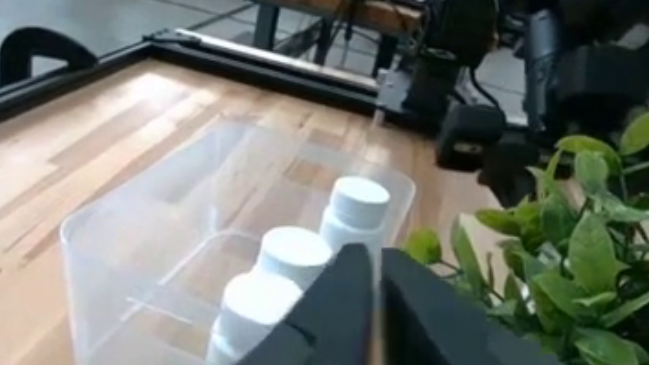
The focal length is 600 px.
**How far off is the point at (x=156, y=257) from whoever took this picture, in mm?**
Approximately 373 mm.

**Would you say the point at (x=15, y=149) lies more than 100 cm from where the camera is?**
No.

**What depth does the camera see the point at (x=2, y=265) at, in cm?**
Approximately 35.4 cm.

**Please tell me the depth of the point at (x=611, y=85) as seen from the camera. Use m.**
Approximately 0.384 m.

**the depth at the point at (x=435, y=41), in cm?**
Approximately 69.0 cm.

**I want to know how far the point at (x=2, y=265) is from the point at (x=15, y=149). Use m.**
Approximately 0.159 m.

